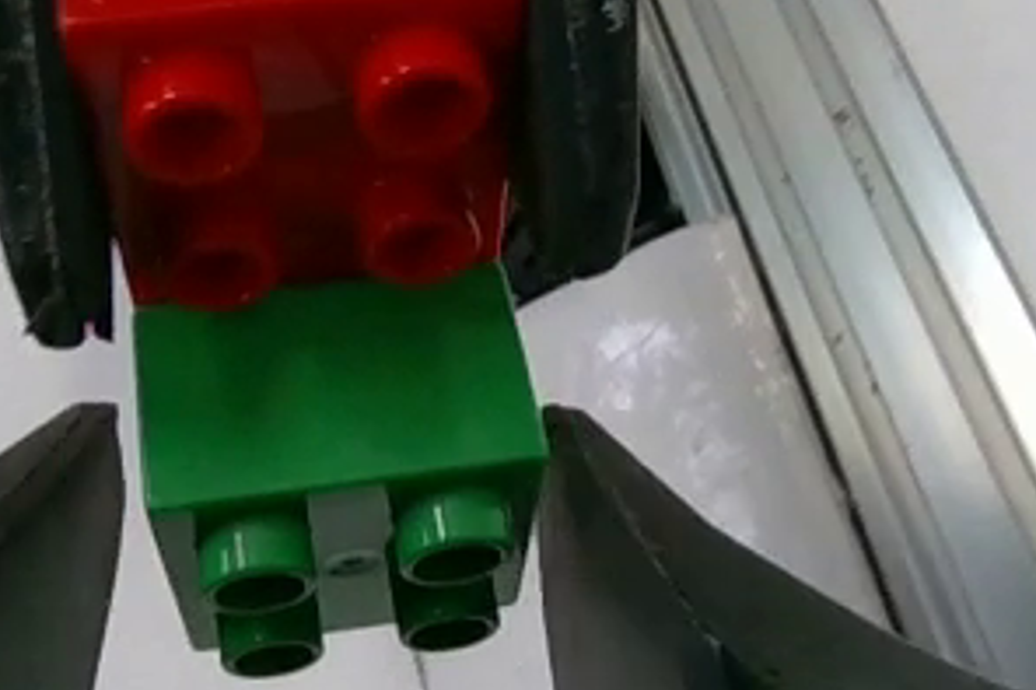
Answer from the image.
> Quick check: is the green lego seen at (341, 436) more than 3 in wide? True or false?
False
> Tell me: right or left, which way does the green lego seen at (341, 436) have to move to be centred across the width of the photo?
Right
